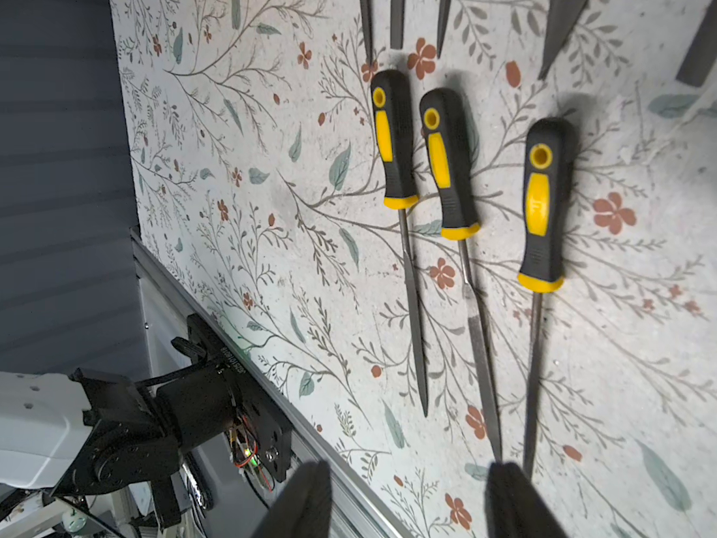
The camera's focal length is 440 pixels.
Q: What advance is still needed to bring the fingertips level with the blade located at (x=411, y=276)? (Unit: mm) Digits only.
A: 135
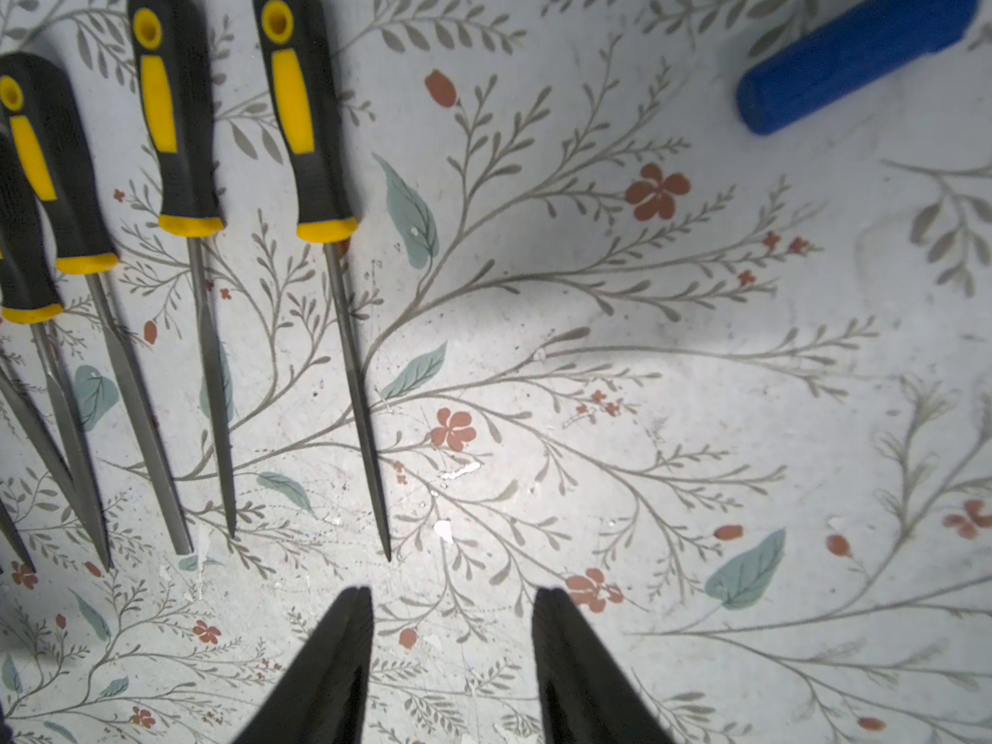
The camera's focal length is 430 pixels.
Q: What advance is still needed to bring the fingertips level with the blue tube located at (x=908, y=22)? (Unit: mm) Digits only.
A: 45
